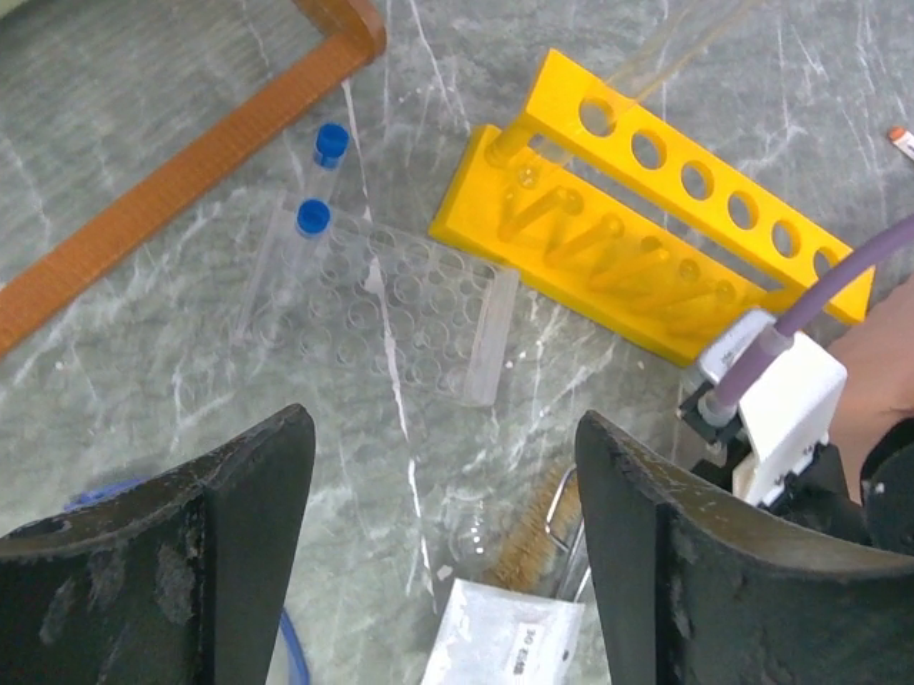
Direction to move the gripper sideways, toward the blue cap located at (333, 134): left.
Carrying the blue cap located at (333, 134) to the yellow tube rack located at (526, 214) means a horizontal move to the right in the frame.
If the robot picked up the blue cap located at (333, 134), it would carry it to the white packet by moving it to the right in the frame.
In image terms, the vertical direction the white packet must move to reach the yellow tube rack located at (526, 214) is up.
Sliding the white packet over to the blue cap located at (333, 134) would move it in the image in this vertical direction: up.
